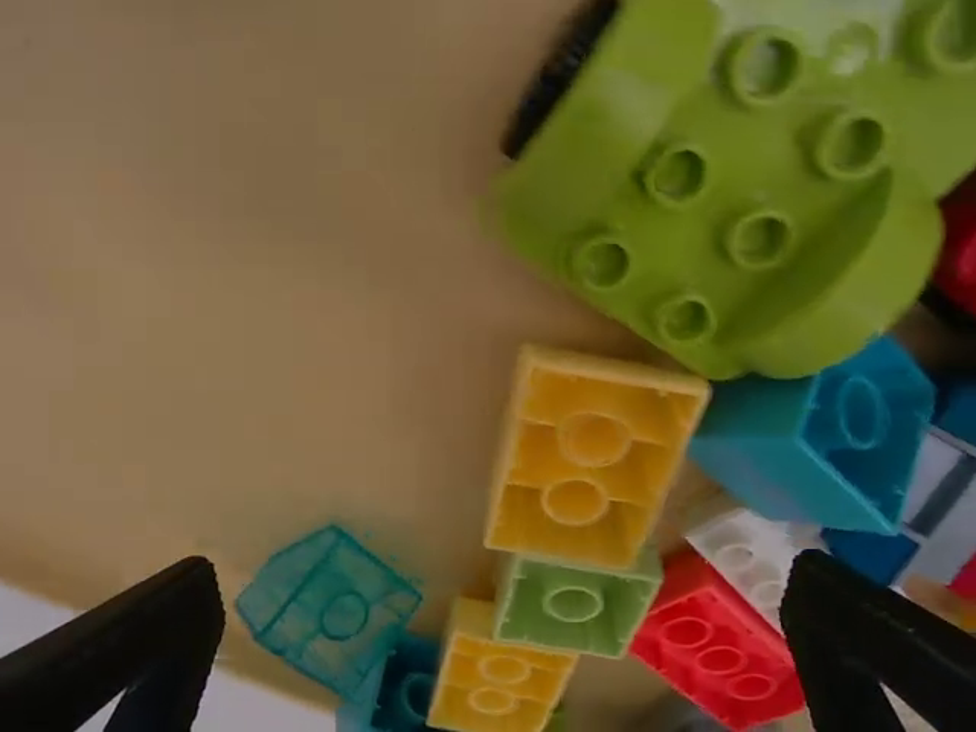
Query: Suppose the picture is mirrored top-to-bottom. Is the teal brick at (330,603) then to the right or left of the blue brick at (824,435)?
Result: Left.
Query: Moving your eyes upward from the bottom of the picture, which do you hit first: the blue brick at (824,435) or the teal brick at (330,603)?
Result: The teal brick.
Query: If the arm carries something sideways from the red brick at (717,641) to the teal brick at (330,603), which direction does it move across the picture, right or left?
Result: Left.
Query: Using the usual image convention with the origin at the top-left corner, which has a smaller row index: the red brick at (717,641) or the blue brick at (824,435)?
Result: The blue brick.
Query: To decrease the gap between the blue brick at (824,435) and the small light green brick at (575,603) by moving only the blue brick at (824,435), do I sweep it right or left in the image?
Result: Left.
